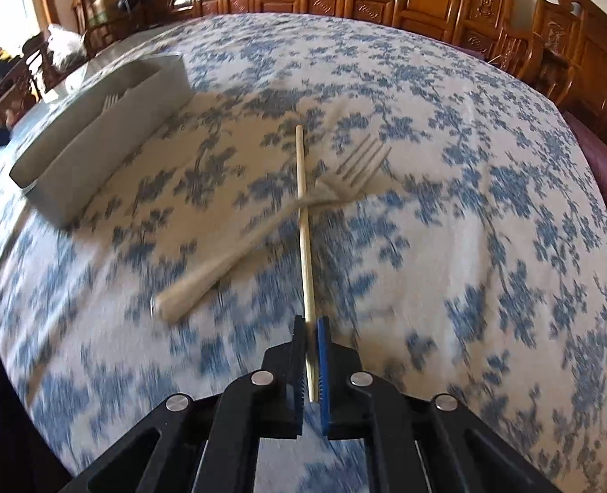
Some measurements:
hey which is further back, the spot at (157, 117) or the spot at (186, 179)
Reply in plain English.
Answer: The spot at (157, 117).
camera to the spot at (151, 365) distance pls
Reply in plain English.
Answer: It's about 0.117 meters away.
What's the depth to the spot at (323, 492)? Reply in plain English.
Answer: The camera is 0.087 meters from the spot at (323, 492).
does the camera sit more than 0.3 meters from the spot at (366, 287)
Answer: No.
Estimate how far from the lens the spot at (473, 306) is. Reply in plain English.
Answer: That's 0.132 meters.
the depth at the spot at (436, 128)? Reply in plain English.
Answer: Around 0.220 meters.
